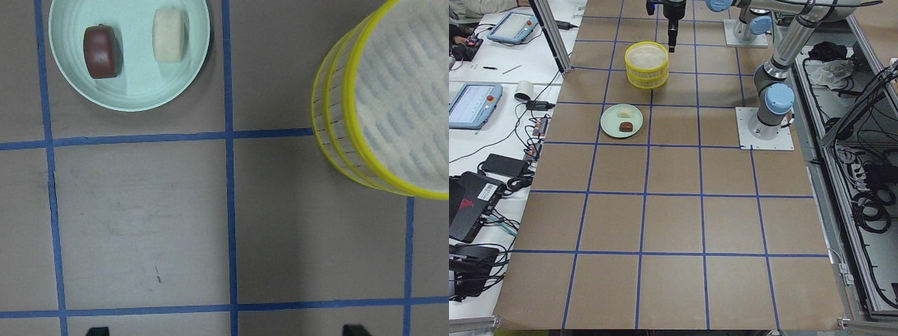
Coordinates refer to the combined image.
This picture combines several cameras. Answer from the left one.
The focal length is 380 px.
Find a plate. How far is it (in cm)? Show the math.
Pixel: (129, 95)
Edge pixels: (53, 56), (205, 56)
Size in pixels = 205 - 53 = 152 px
Real size ≈ 18.9 cm
Depth = focal length · real size / size in pixels = 380 · 18.9 / 152 = 47.2 cm
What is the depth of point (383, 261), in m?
0.52
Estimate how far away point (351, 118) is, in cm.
37.6
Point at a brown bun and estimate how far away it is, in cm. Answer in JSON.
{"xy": [101, 50], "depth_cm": 45.8}
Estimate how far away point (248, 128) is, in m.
0.50
